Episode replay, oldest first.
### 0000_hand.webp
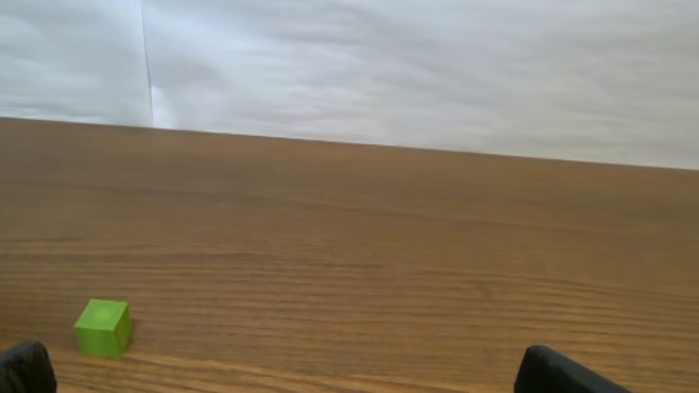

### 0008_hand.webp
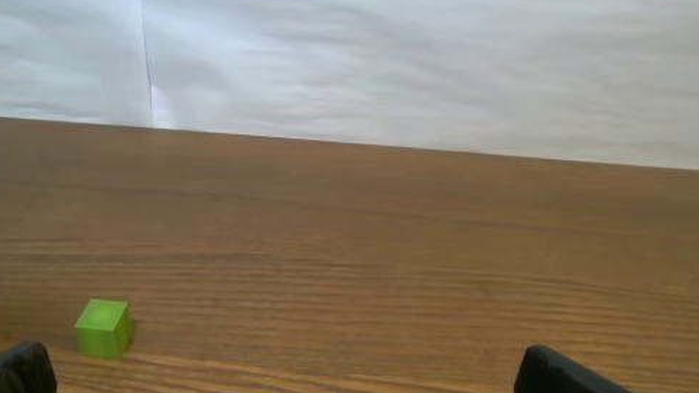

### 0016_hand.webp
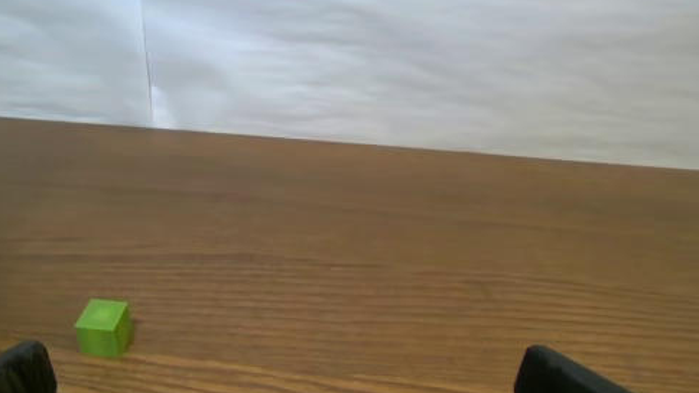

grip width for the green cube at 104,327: 3.5 centimetres
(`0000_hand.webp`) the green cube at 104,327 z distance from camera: 30.1 centimetres
